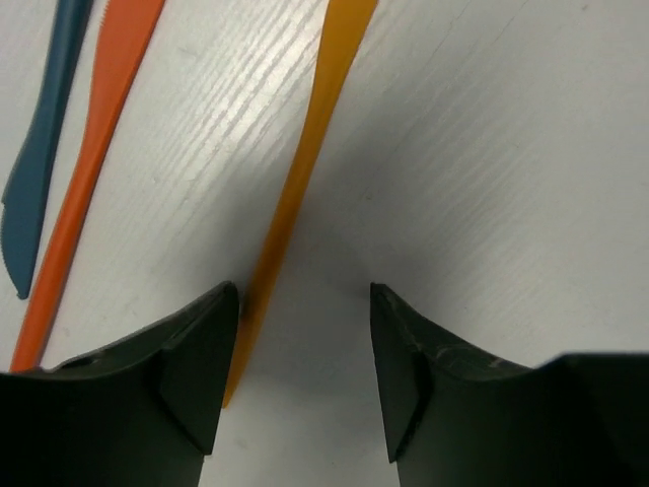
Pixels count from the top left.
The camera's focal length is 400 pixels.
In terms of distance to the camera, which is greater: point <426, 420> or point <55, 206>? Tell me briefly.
Point <55, 206>, I'd say.
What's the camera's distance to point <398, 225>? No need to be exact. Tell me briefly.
14 cm.
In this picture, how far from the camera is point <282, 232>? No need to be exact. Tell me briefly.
Roughly 14 cm from the viewpoint.
